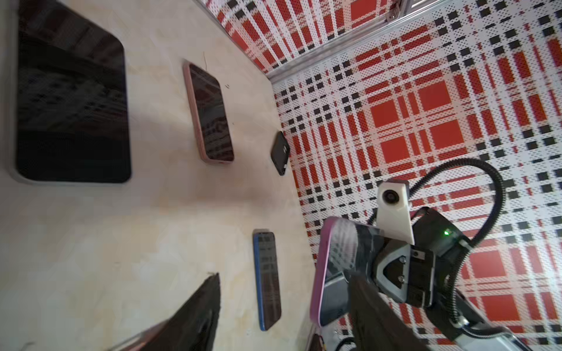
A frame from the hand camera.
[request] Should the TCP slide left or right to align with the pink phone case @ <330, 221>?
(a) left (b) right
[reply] b
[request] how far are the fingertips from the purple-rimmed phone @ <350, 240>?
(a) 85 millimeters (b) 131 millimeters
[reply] a
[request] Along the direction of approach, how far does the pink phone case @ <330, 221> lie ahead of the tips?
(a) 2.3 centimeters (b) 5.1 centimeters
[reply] b
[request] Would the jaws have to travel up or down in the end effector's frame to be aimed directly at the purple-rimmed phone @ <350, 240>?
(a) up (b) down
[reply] b
